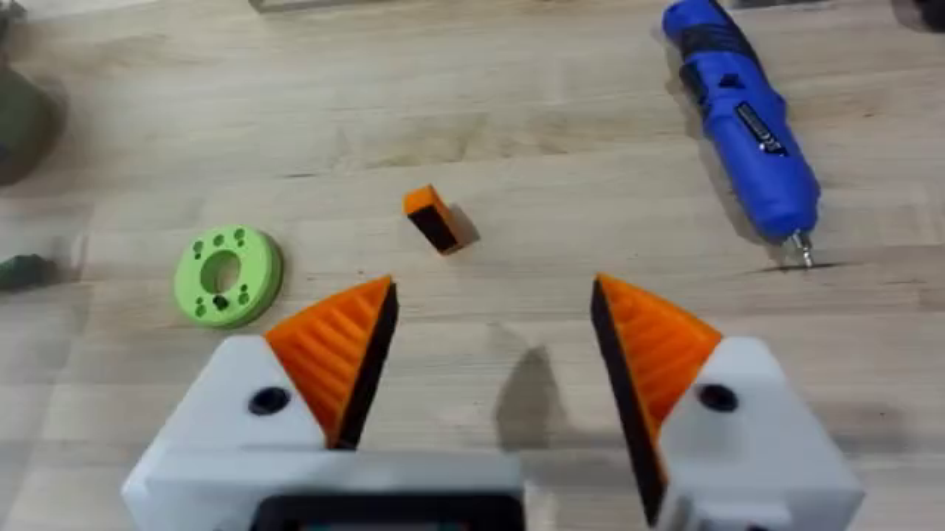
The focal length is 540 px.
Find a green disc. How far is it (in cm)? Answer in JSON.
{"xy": [222, 309], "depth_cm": 43.1}
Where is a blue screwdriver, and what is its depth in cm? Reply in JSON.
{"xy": [743, 109], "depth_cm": 37.3}
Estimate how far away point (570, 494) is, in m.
0.358
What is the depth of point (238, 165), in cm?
49.8
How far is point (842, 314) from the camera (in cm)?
35.9
